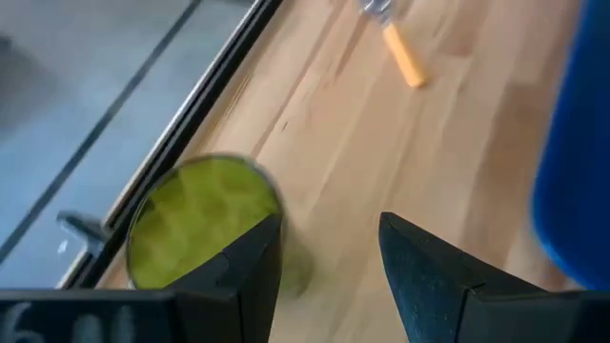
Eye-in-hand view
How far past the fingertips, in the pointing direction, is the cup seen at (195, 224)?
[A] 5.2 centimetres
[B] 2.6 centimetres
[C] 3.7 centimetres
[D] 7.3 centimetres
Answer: [D]
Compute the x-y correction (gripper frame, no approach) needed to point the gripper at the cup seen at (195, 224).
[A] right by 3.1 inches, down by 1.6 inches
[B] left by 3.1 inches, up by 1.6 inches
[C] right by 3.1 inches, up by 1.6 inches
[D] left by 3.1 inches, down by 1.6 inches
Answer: [D]
